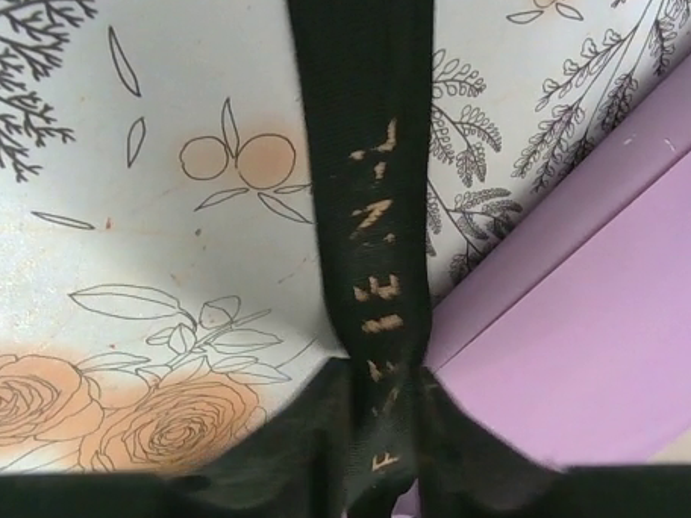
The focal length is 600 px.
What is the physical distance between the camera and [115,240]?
101mm

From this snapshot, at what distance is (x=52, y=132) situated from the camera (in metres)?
0.084

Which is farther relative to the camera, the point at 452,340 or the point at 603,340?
the point at 603,340

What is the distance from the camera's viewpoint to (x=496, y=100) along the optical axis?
12.1 centimetres

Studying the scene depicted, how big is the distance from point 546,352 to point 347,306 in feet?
0.229

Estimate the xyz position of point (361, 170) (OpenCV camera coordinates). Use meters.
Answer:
(0.003, -0.017, 0.113)

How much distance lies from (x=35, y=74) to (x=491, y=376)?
13.4cm

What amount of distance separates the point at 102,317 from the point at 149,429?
0.138ft

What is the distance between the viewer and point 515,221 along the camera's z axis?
0.154 metres

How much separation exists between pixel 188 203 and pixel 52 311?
0.030 meters

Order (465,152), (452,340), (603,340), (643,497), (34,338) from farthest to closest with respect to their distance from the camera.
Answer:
(603,340) > (452,340) > (465,152) > (34,338) > (643,497)

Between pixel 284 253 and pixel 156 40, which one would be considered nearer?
pixel 156 40

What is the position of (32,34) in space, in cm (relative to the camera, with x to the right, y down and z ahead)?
(-3.8, -2.7, 7.5)

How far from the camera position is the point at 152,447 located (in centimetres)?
14.5

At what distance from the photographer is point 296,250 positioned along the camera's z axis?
12.3 cm

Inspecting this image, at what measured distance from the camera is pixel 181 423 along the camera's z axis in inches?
5.67

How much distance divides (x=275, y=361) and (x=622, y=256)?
3.70 inches

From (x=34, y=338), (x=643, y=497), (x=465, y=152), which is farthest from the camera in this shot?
(x=465, y=152)

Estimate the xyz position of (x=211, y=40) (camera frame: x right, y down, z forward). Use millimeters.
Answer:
(-19, -31, 86)

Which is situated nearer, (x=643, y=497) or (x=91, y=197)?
(x=643, y=497)

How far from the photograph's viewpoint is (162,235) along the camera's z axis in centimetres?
10.4

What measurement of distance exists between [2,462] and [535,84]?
136mm

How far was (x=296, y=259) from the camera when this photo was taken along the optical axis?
12.4 centimetres
